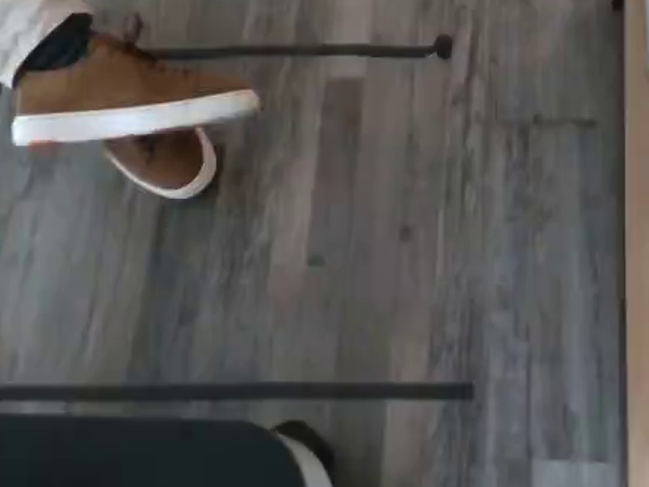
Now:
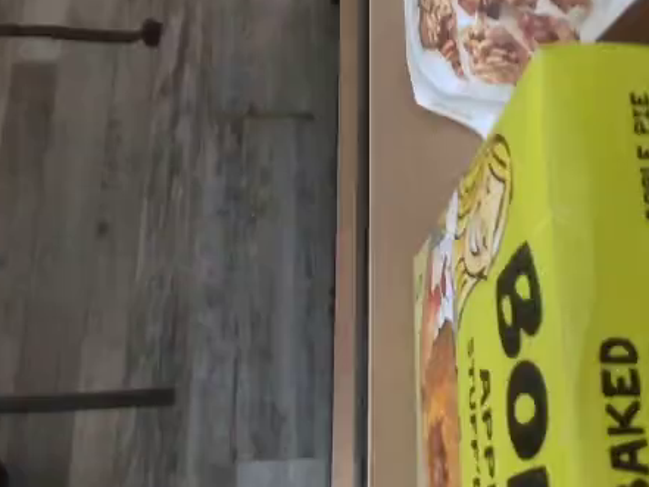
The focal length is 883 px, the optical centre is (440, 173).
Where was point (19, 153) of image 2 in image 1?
[333, 161]
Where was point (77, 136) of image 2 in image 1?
[381, 145]
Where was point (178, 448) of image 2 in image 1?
[479, 441]
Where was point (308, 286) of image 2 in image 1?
[596, 292]
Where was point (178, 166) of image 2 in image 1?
[470, 174]
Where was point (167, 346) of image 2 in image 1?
[465, 344]
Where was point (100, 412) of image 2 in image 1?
[408, 402]
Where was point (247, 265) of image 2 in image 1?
[537, 269]
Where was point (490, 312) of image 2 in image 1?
out of view
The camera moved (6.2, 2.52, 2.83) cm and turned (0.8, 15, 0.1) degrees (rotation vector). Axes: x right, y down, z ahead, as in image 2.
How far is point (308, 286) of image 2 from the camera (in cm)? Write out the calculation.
In image 1: (596, 292)
Lens distortion: small
With the camera's turn undone = (596, 292) rotated by (-0.8, -15, -0.1) degrees = (363, 303)
Shift in x = 363 - 308 = 55 px
Pixels from centre = 363 - 440 = -77 px
Depth = (focal length · move right - pixels from centre · move ahead) / shift = (883 · 6.2 - (-77) · 2.83) / 55 = (5474.6 - (-217.91)) / 55 = 5692.51 / 55 = 103.5 cm
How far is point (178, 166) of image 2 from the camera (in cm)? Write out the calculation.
In image 1: (470, 174)
Lens distortion: small
With the camera's turn undone = (470, 174) rotated by (-0.8, -15, -0.1) degrees = (235, 187)
Shift in x = 235 - 178 = 57 px
Pixels from centre = 235 - 440 = -205 px
Depth = (focal length · move right - pixels from centre · move ahead) / shift = (883 · 6.2 - (-205) · 2.83) / 57 = (5474.6 - (-580.15)) / 57 = 6054.75 / 57 = 106.2 cm
